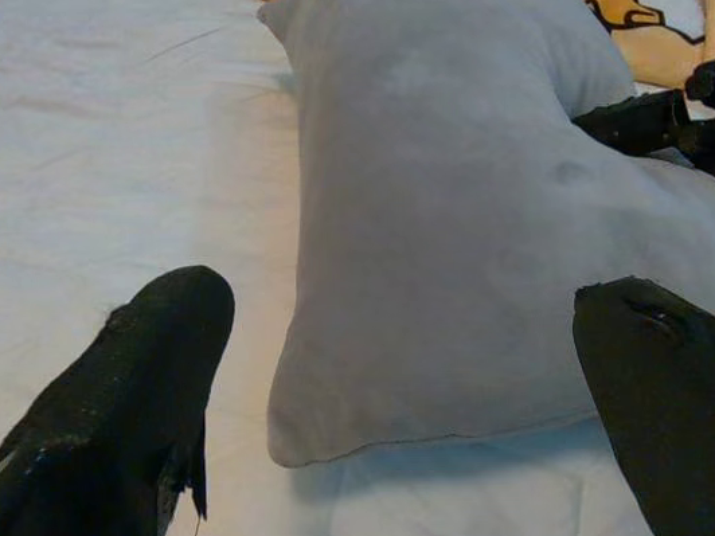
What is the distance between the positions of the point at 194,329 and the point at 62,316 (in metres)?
0.317

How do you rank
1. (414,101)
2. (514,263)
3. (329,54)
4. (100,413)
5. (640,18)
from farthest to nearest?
(640,18), (329,54), (414,101), (514,263), (100,413)

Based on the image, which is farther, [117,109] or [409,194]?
[117,109]

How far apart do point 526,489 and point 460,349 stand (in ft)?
0.380

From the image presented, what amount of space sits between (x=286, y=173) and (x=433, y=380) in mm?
274

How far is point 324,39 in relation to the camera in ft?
1.123

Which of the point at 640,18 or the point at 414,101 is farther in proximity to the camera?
the point at 640,18

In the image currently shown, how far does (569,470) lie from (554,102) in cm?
18.5

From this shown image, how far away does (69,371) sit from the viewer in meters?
0.070

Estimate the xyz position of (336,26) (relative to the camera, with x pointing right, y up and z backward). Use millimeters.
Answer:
(-13, 148, -337)

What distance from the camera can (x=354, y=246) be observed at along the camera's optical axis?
0.812 feet

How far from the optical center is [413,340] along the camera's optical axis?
0.710 ft

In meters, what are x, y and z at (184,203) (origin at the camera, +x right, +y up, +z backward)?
(-0.133, 0.049, -0.424)

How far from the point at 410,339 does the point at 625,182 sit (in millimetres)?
109

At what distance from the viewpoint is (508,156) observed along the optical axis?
23.7 centimetres

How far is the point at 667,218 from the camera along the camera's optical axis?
219 millimetres

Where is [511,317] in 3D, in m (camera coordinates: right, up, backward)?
(0.058, -0.019, -0.211)

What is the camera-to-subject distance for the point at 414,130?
25.5 cm

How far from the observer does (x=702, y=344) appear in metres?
0.074

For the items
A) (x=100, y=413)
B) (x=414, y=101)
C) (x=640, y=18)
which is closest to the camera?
(x=100, y=413)

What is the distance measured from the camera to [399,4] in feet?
1.045

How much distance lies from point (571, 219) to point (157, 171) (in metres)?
0.346

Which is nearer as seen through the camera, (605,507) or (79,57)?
(605,507)
